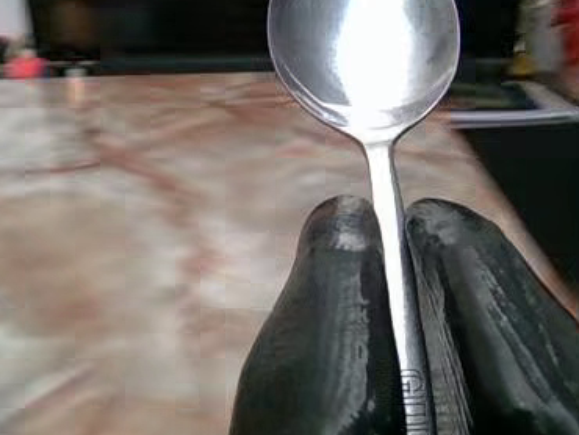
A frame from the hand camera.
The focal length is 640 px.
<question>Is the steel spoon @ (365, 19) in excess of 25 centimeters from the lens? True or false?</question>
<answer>false</answer>
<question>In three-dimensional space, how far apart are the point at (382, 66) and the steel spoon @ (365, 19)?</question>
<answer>1.1 centimeters</answer>
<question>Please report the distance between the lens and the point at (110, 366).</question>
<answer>27.2 centimeters</answer>
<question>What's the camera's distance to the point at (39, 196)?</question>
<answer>44.3 centimeters</answer>
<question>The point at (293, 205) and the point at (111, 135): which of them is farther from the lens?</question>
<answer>the point at (111, 135)</answer>
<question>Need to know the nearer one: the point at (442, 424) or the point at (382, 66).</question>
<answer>the point at (442, 424)</answer>
